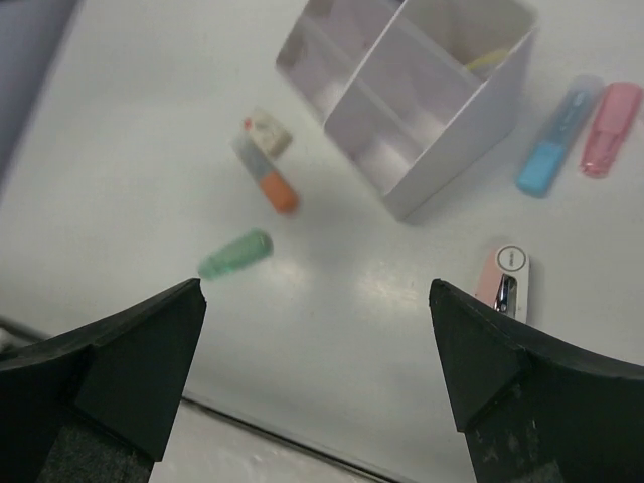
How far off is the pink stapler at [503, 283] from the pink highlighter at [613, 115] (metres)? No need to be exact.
Around 0.17 metres.
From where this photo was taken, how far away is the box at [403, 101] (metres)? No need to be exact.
0.38 metres or so.
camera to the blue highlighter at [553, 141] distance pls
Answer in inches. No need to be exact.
I'd estimate 13 inches.
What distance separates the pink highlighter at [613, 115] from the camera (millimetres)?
About 328 millimetres from the camera.
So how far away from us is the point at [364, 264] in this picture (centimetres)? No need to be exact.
It's roughly 38 centimetres from the lens.
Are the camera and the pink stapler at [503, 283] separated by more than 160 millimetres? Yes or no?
yes
